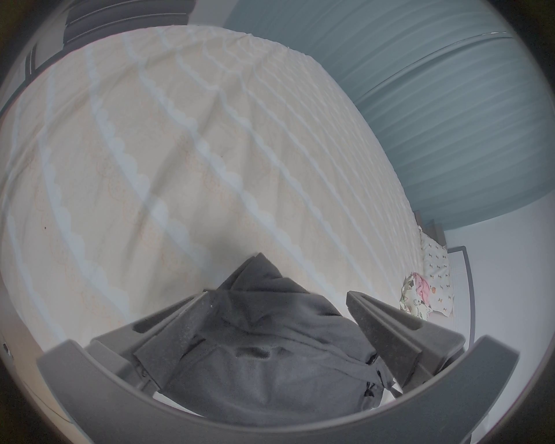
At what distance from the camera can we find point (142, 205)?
100mm

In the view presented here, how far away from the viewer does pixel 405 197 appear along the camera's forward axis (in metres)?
0.893

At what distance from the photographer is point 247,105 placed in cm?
19.8

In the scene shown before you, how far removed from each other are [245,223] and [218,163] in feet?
0.239

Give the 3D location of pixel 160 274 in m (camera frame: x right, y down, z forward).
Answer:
(-0.094, 0.042, 0.100)

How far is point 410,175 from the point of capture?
3.549 feet

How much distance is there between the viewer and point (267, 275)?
142mm

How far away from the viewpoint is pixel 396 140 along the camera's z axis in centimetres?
97.5

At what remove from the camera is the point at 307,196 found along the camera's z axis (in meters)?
0.223

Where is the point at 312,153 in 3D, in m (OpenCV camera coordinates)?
(0.068, -0.129, 0.262)

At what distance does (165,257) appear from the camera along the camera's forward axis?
0.105 m

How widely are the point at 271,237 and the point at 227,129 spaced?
147 mm

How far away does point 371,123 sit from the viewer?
100.2 cm

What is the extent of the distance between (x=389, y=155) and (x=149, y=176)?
5.288 ft

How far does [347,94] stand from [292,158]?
1.320 metres

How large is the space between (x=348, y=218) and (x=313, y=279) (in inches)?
6.09

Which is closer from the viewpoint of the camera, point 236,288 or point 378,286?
point 236,288

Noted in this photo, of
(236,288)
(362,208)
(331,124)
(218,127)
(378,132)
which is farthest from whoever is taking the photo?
(378,132)

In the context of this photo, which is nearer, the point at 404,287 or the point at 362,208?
the point at 362,208

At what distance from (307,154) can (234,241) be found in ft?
0.665

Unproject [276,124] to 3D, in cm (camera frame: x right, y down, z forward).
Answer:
(-0.1, -16.6, 22.5)

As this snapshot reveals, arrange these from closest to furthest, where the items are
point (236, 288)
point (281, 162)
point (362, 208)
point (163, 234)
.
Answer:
point (163, 234)
point (236, 288)
point (281, 162)
point (362, 208)

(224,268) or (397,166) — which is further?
(397,166)
